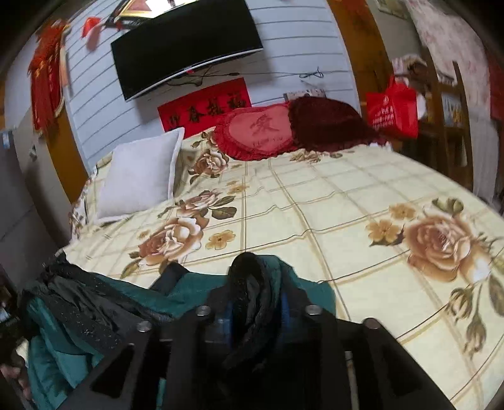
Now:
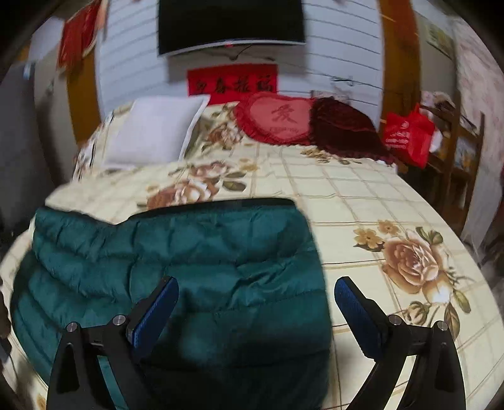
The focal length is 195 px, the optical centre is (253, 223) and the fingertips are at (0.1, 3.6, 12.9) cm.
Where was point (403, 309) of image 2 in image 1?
[445, 304]
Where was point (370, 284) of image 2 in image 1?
[400, 287]
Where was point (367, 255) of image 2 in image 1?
[388, 252]
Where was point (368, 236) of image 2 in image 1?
[383, 228]
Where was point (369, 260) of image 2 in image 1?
[391, 258]
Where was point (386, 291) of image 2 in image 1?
[421, 289]
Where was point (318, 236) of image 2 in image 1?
[326, 246]
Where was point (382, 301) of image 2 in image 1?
[418, 304]
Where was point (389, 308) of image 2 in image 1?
[428, 309]
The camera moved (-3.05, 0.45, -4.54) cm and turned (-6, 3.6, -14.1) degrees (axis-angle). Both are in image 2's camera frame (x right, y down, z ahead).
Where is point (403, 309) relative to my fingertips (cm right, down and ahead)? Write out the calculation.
In image 1: (445, 304)
Lens distortion: too large to triangulate
Depth by eye ≈ 18.5 cm
Right of the camera ≈ 20.1 cm
Down from the camera ≈ 11.5 cm
From the fingertips = (right, down, depth) - fingertips = (20.1, 11.5, 18.5) - (0.1, 3.6, 12.9) = (20.0, 7.9, 5.6) cm
Between the fingers? no
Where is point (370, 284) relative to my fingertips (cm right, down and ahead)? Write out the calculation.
In image 1: (400, 287)
Lens distortion: too large to triangulate
Depth by eye ≈ 22.7 cm
Right of the camera ≈ 16.4 cm
Down from the camera ≈ 8.4 cm
From the fingertips = (right, down, depth) - fingertips = (16.4, 8.4, 22.7) - (0.1, 3.6, 12.9) = (16.3, 4.8, 9.8) cm
Between the fingers? no
